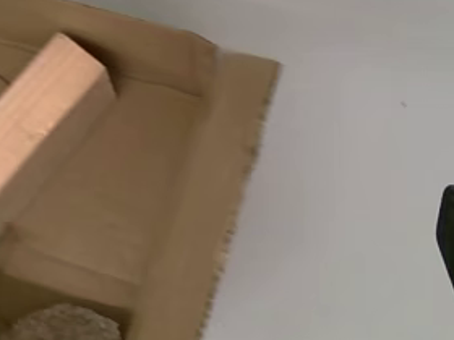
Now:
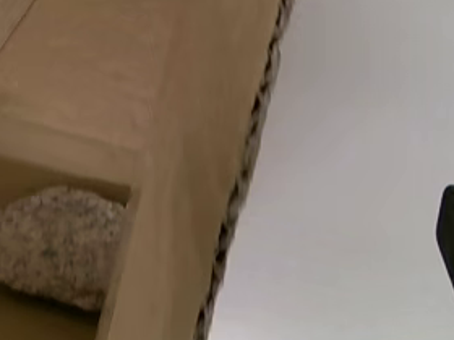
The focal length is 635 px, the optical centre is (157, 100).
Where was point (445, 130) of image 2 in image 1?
[332, 277]
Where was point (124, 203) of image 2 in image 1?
[113, 318]
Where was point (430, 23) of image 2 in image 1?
[323, 204]
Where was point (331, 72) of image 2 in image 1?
[259, 233]
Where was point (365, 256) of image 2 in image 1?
out of view
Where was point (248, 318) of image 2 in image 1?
out of view
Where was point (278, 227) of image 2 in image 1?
out of view
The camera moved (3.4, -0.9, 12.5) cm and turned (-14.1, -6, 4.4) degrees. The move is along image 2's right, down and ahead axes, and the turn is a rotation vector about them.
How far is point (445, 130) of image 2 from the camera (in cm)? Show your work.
Match in image 1: (332, 277)
Lens distortion: small
Corrected for the turn = (332, 277) rotated by (14.1, 6, -4.4) degrees = (406, 103)
Disparity in x = 406 - 445 = -39 px
Pixels from centre = 406 - 157 = 249 px
Depth = (focal length × move right - pixels from centre × move ahead) / disparity = (635 × 3.4 - 249 × 12.5) / (-39) = (2159 - 3112.5) / (-39) = -953.5 / (-39) = 24.4 cm
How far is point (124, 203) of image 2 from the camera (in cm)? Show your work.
Match in image 1: (113, 318)
Lens distortion: small
Corrected for the turn = (113, 318) rotated by (14.1, 6, -4.4) degrees = (191, 154)
Disparity in x = 191 - 124 = 67 px
Pixels from centre = 191 - 157 = 34 px
Depth = (focal length × move right - pixels from centre × move ahead) / disparity = (635 × 3.4 - 34 × 12.5) / 67 = (2159 - 425) / 67 = 1734 / 67 = 25.9 cm
